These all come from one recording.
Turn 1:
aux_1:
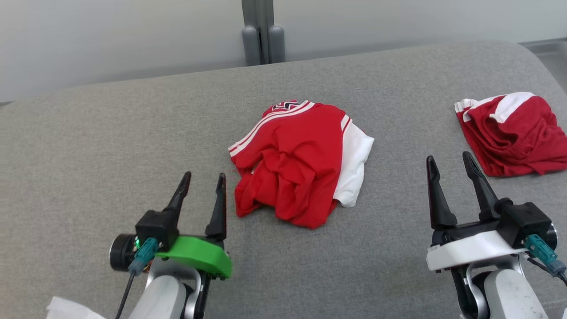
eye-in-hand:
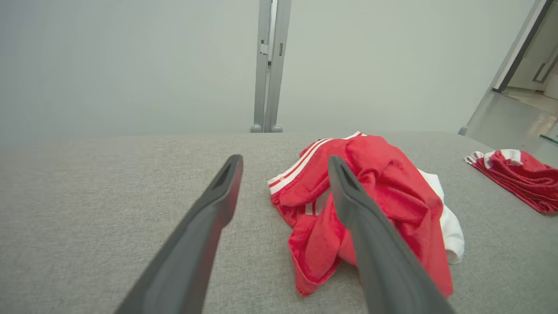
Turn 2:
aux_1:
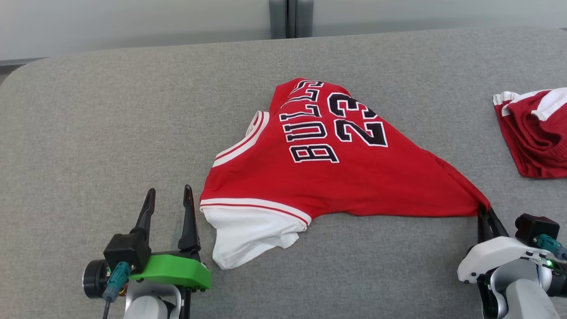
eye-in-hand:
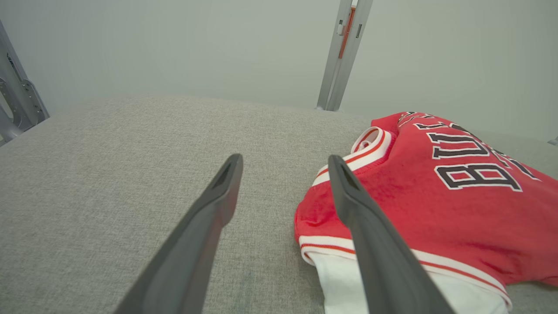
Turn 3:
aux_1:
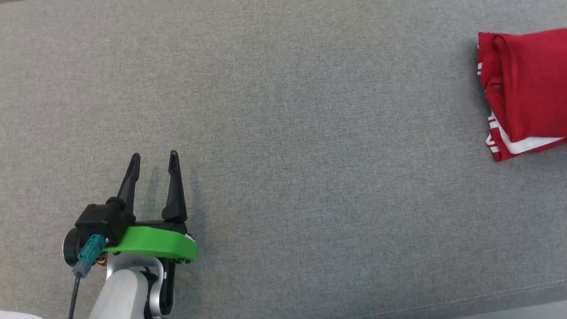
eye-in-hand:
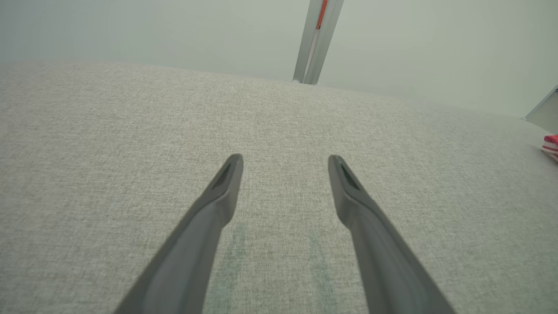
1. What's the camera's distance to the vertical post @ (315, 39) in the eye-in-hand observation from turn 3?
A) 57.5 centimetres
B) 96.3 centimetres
A
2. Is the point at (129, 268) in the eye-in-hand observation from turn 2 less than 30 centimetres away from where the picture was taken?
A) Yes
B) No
A
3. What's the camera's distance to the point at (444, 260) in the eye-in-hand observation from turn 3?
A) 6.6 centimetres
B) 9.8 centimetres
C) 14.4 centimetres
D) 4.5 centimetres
C
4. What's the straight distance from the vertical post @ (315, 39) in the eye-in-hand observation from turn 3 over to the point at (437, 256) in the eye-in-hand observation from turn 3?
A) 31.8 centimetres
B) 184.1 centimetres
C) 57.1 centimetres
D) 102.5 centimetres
C
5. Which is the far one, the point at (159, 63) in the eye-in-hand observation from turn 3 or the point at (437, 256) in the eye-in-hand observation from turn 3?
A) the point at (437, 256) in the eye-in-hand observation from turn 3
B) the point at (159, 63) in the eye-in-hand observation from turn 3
B
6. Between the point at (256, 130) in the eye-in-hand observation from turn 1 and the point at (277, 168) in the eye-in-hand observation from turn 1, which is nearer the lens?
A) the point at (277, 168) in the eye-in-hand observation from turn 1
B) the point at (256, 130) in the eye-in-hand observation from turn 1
A
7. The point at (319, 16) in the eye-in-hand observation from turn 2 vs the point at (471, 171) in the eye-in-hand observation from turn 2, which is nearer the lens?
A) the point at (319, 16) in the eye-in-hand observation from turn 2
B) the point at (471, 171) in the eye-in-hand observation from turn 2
B
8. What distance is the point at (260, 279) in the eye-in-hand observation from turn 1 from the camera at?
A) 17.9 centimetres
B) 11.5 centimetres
A
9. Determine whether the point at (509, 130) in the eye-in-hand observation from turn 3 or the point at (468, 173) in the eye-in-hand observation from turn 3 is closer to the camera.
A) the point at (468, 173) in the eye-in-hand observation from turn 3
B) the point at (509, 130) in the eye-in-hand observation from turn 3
A
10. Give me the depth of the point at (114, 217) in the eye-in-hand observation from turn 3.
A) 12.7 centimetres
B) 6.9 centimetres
A
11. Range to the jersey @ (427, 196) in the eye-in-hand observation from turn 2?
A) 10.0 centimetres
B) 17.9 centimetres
B
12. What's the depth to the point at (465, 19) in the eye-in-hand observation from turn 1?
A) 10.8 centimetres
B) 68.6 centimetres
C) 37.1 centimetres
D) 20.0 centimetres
B
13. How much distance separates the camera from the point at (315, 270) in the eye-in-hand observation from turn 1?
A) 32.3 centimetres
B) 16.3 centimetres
B
